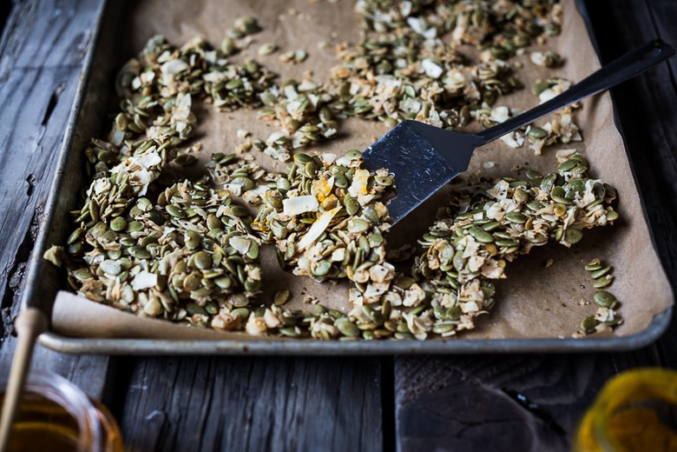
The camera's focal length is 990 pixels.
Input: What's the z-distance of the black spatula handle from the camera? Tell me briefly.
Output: Looks like 0.603 m.
